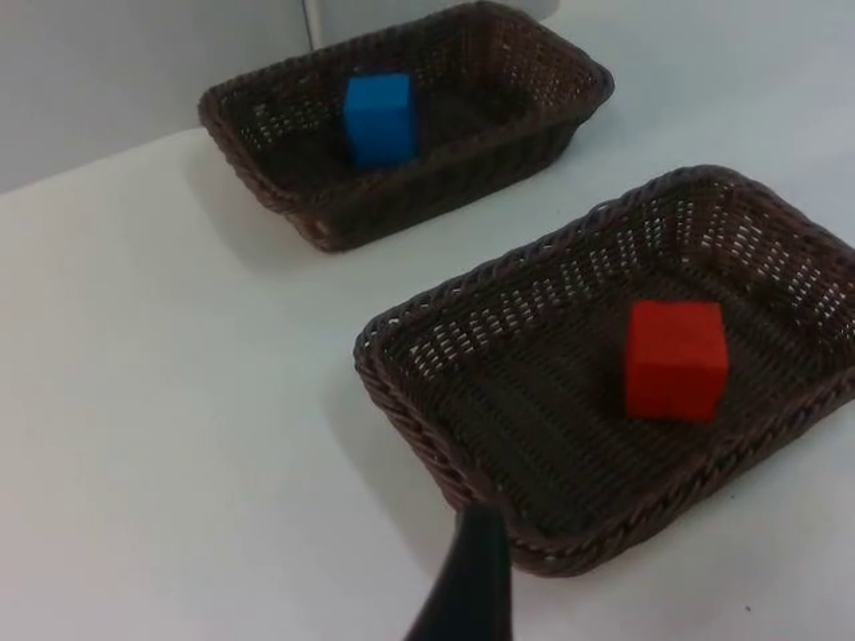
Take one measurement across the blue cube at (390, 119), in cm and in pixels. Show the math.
Physical size ~ 5.4 cm
Edges: (345, 123), (416, 118)
Size in the image = sqrt((416 - 345)**2 + (123 - 118)**2) = 71 px
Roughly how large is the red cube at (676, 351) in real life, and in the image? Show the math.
Physical size ~ 6.6 cm
Edges: (675, 418), (678, 303)
Size in the image = sqrt((678 - 675)**2 + (418 - 303)**2) = 115 px
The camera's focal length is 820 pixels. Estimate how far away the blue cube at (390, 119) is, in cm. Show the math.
Distance from the camera = focal length * physical size / size in the image = 820 * 5.4 / 71 = 62.4 cm
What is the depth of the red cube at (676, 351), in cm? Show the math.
Distance from the camera = focal length * physical size / size in the image = 820 * 6.6 / 115 = 47.1 cm
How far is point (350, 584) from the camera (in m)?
0.435
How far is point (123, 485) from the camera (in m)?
0.487
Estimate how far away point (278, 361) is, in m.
0.547
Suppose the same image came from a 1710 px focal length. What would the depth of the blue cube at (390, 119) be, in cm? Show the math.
Distance from the camera = focal length * physical size / size in the image = 1710 * 5.4 / 71 = 130.1 cm
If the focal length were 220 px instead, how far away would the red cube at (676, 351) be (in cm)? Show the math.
Distance from the camera = focal length * physical size / size in the image = 220 * 6.6 / 115 = 12.6 cm
